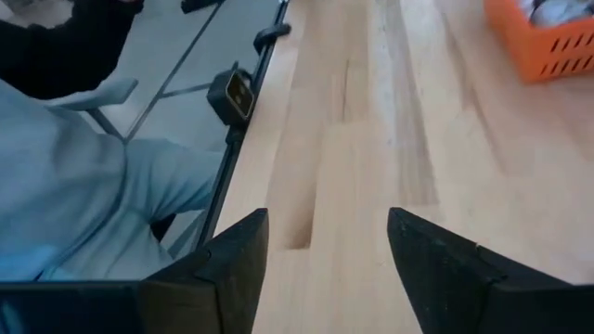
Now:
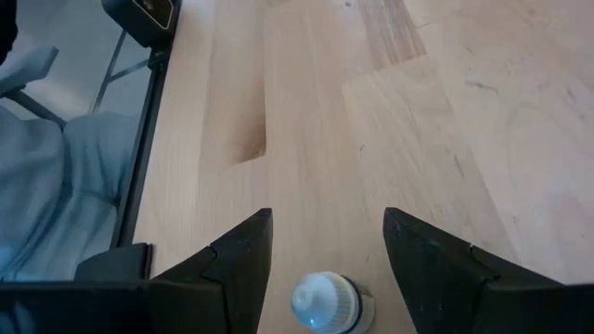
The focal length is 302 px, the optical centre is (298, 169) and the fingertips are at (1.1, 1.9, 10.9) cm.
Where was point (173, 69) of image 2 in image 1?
[245, 149]
